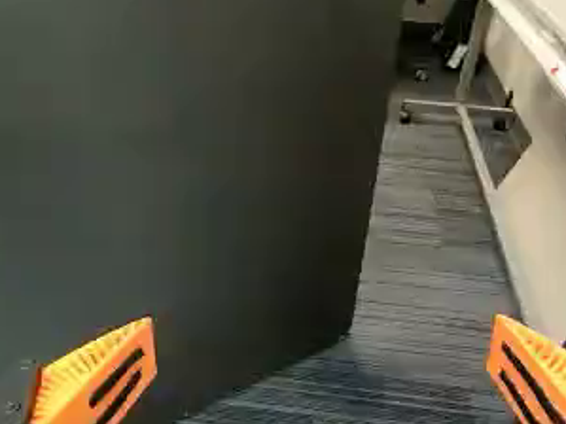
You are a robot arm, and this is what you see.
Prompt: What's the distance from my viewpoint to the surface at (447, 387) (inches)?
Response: 44.4 inches

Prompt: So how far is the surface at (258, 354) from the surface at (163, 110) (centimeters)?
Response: 67.0 centimeters

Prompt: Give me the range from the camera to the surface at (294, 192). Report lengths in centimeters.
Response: 84.4 centimeters

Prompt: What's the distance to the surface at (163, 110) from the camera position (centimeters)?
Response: 63.6 centimeters

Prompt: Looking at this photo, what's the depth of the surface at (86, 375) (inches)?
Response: 5.5 inches

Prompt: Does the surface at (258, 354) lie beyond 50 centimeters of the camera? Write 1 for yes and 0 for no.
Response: 1

